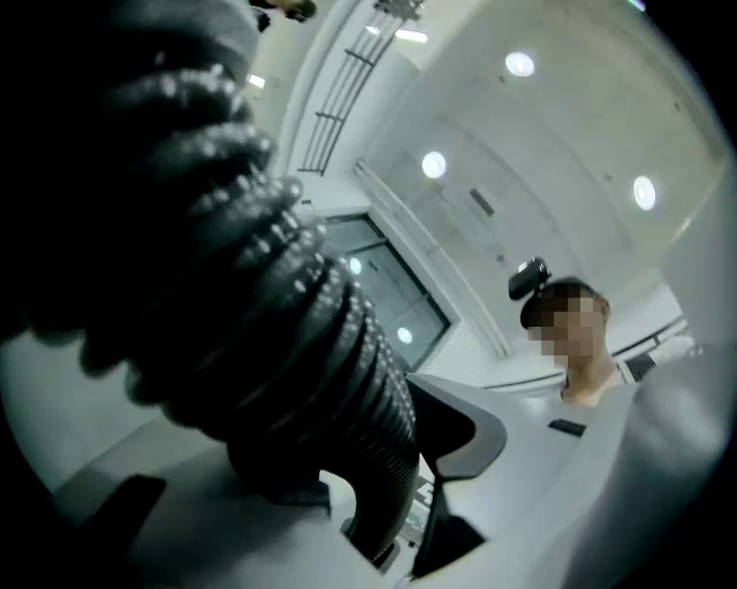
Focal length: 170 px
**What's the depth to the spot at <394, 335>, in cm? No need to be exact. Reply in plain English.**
The distance from the camera to the spot at <394, 335> is 301 cm.

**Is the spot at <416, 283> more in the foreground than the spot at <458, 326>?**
No

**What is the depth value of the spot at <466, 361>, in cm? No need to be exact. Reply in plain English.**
In camera coordinates, the spot at <466, 361> has a depth of 294 cm.

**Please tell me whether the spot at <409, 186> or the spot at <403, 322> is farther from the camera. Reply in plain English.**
Measured from the camera, the farther of the spot at <409, 186> and the spot at <403, 322> is the spot at <409, 186>.

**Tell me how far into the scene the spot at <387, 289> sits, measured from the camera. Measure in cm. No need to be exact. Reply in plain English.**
The spot at <387, 289> has a depth from the camera of 343 cm.

